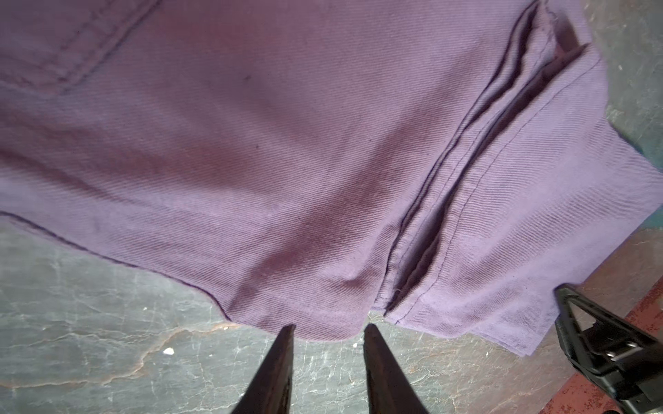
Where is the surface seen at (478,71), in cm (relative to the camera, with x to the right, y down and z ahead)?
(9.3, -7.8, 14.5)

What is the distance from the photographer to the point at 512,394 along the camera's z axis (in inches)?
16.60

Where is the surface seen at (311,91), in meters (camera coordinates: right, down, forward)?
(-0.010, -0.058, 0.126)

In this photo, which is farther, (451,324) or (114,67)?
(451,324)

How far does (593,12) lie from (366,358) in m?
0.26

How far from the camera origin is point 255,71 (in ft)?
0.38

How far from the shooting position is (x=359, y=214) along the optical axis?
15.5 cm

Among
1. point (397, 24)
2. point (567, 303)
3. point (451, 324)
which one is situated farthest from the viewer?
point (567, 303)

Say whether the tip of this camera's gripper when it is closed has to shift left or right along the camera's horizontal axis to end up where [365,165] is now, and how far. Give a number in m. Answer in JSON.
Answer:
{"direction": "right", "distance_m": 0.023}

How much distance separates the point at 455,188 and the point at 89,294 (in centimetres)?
23.8

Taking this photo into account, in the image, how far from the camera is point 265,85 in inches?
4.67

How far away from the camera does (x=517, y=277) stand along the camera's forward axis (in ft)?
0.77

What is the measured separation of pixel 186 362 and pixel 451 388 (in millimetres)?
348

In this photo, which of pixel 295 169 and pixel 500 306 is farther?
pixel 500 306

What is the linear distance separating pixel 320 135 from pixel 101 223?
0.399 feet

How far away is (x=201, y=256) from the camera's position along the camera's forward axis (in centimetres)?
14.2

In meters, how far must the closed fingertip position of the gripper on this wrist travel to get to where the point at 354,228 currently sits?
0.07

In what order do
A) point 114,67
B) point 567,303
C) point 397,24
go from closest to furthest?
point 114,67
point 397,24
point 567,303

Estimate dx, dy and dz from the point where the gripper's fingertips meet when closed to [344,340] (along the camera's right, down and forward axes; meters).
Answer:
(0.013, 0.066, 0.118)

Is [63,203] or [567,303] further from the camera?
[567,303]

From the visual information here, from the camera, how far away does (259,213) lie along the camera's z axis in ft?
0.46

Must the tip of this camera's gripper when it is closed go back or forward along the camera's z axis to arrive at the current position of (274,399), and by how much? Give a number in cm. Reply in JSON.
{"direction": "back", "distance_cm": 3.2}

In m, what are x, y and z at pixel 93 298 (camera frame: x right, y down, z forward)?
(-0.134, 0.050, 0.132)

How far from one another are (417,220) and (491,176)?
6.3 cm

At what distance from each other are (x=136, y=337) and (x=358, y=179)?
0.563 ft

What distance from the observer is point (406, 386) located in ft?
0.21

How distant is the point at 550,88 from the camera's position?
0.517 ft
